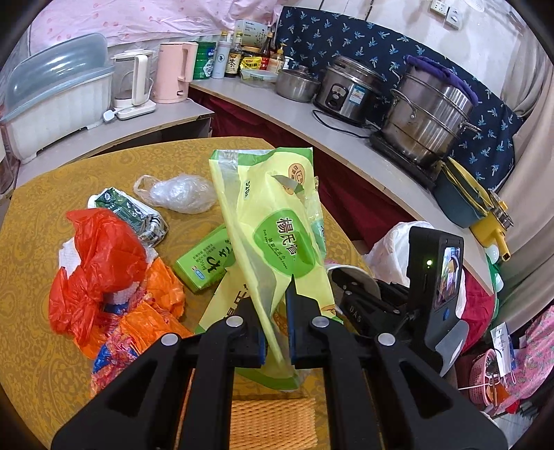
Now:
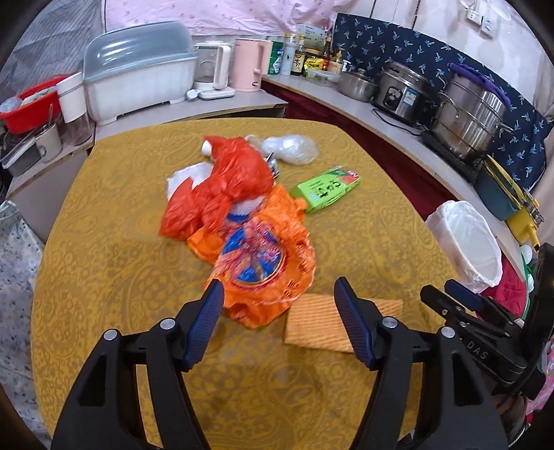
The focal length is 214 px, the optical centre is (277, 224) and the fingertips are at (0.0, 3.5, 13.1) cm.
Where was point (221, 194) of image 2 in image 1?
[85, 294]
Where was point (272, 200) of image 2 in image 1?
[152, 280]
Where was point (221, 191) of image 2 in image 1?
[84, 292]
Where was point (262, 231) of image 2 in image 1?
[125, 346]
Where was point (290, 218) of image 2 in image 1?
[159, 322]
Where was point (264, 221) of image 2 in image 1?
[125, 334]
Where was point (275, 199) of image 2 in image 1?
[155, 278]
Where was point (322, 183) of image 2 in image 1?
[213, 249]
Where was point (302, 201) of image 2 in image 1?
[175, 293]
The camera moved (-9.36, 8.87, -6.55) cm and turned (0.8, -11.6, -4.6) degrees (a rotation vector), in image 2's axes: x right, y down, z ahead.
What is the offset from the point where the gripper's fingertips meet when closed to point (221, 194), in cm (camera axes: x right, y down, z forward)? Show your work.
Same point in image 1: (85, 294)
Lens distortion: too large to triangulate
Estimated depth ≈ 22.9 cm
Right of the camera ≈ -6.3 cm
Down from the camera ≈ -3.4 cm
From the fingertips = (right, down, depth) − fingertips = (-6.3, -3.4, 22.9) − (0.0, 3.5, 13.1) = (-6.3, -6.9, 9.8) cm
Between the fingers? no
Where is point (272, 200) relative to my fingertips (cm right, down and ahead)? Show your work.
Same point in image 1: (152, 280)
Lens distortion: too large to triangulate
Estimated depth ≈ 29.3 cm
Right of the camera = (x − centre x) × depth ÷ focal length = (272 − 277) × 29.3 ÷ 214 = -0.7 cm
Down from the camera = (y − centre y) × depth ÷ focal length = (200 − 224) × 29.3 ÷ 214 = -3.3 cm
From the fingertips = (right, down, depth) − fingertips = (-0.7, -3.3, 29.3) − (0.0, 3.5, 13.1) = (-0.7, -6.8, 16.2) cm
Between the fingers? no
